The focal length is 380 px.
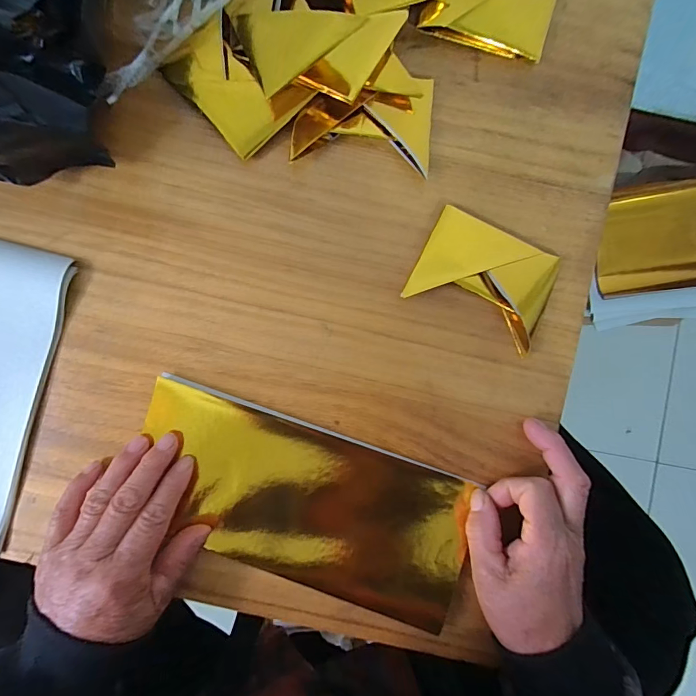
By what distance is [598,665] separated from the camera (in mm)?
243

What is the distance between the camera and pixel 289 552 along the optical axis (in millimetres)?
279

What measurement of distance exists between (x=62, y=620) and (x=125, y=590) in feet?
0.127

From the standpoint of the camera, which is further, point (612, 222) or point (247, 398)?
point (612, 222)

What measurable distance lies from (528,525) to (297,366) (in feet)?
0.608

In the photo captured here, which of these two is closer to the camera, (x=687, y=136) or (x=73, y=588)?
(x=73, y=588)

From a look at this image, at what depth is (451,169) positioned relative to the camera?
279 mm

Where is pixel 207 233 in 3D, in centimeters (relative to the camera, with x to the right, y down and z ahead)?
(-10.4, -8.5, 27.9)

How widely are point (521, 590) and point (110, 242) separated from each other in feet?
1.189

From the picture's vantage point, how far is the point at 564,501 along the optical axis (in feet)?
0.824

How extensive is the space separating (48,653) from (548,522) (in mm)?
310

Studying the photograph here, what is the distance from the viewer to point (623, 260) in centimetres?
70.5

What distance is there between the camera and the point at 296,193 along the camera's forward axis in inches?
11.04

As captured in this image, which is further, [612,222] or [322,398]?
[612,222]

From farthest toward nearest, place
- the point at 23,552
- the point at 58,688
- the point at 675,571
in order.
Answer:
the point at 675,571 > the point at 23,552 > the point at 58,688

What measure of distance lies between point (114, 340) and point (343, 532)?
447 millimetres

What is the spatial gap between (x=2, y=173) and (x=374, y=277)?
0.255 metres

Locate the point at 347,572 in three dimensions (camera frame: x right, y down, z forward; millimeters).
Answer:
(0, 162, 281)

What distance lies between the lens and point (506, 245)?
26.8cm

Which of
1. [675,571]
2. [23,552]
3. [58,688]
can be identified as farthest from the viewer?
[675,571]

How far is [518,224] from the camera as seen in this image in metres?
0.281

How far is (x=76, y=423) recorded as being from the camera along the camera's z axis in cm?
27.8

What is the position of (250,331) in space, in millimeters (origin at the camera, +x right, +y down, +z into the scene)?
(-71, -13, 280)
